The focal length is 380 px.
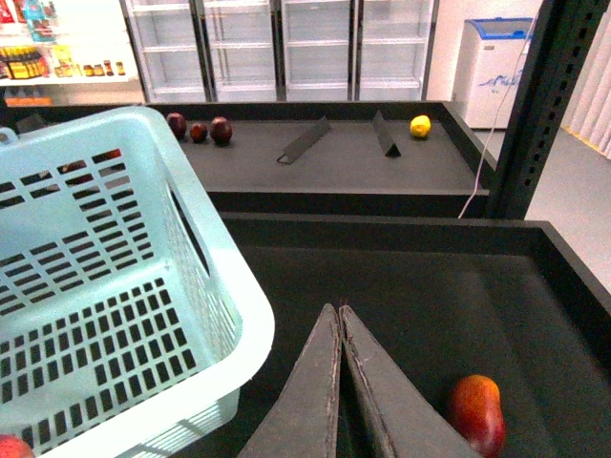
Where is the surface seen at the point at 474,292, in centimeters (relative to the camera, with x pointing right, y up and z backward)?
(30.7, -10.7, -68.7)

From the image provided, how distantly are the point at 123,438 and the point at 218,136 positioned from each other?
3.935ft

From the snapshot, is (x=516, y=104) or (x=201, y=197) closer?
(x=201, y=197)

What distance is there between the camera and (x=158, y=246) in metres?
0.425

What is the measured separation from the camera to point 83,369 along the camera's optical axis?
14.73 inches

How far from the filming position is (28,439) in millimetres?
336

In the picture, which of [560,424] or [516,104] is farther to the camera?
[516,104]

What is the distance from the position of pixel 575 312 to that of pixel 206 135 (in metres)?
1.188

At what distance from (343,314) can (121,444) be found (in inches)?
5.13

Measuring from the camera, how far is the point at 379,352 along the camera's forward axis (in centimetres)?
7.8

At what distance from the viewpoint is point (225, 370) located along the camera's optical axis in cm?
18.2

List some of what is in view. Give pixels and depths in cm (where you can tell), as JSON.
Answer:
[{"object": "basket", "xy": [224, 286], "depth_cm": 21.8}, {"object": "shelf", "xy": [334, 162]}, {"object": "yellow fruit", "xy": [421, 125], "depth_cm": 129.2}, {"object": "red-orange fruit", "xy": [477, 413], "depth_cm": 44.3}, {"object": "black tray", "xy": [430, 286], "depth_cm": 70.0}]

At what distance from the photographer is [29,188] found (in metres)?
0.329

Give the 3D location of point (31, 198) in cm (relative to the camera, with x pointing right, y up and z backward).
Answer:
(-24.6, 3.1, -33.7)

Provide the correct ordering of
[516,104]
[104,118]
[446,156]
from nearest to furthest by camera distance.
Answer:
[104,118] < [516,104] < [446,156]

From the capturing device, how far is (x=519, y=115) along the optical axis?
2.250 feet

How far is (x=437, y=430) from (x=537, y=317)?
69.3cm

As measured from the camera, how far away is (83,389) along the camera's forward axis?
36.2cm
